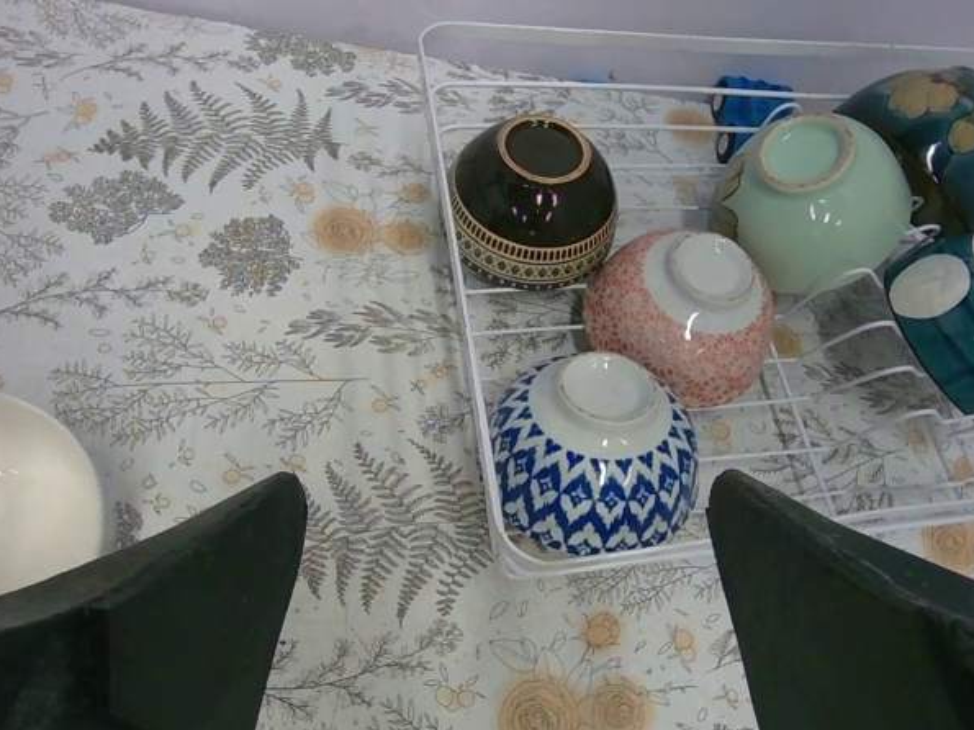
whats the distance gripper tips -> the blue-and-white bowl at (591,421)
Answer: 17.5 cm.
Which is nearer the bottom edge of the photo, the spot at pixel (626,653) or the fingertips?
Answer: The spot at pixel (626,653).
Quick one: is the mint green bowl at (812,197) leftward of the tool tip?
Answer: No.
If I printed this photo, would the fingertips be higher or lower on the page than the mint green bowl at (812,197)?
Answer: Lower.
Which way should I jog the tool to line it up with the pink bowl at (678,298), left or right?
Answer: Right.
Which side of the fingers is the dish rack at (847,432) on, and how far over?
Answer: Right by 21.8 cm.
